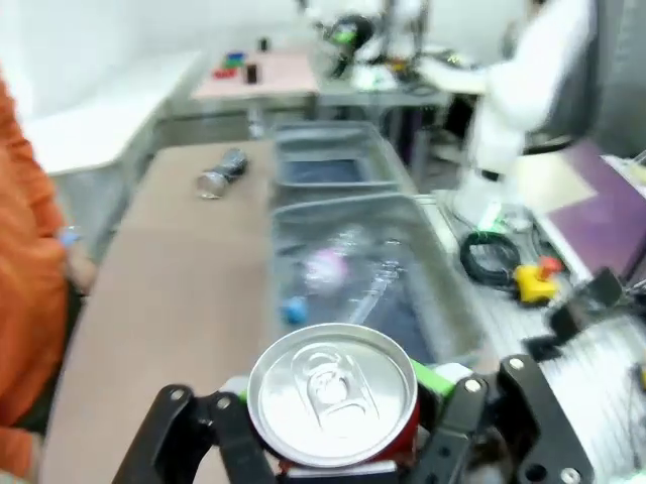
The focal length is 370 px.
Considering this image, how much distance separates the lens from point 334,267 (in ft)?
1.57

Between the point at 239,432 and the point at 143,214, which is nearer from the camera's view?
the point at 239,432

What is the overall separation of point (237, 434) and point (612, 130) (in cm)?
314.0

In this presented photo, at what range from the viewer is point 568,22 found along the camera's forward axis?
0.49 meters

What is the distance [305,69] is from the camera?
1874mm

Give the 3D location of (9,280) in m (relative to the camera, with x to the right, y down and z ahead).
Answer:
(-0.415, 0.044, 0.354)

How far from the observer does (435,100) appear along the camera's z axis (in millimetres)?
1671

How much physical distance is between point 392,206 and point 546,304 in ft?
1.41

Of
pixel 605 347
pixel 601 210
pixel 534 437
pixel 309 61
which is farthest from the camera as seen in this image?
pixel 309 61

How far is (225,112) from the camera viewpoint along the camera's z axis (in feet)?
10.16

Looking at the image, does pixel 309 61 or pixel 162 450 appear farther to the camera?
pixel 309 61

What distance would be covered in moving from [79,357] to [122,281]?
0.492ft

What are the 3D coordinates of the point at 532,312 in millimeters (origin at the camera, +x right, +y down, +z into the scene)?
(432, 133, 667)

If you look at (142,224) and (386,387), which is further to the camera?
(142,224)

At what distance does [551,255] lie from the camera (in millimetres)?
769

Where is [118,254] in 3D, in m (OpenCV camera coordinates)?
(-0.361, 0.012, 0.576)

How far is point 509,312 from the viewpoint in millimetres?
670

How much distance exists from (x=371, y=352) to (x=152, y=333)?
17.13 inches

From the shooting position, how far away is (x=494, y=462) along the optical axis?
32.4 centimetres

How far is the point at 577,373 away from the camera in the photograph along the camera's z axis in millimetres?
550

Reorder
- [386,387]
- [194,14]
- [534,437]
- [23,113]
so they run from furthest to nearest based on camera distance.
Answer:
[194,14]
[23,113]
[386,387]
[534,437]

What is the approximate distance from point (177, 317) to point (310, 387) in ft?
1.42

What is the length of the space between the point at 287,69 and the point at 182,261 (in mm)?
1666
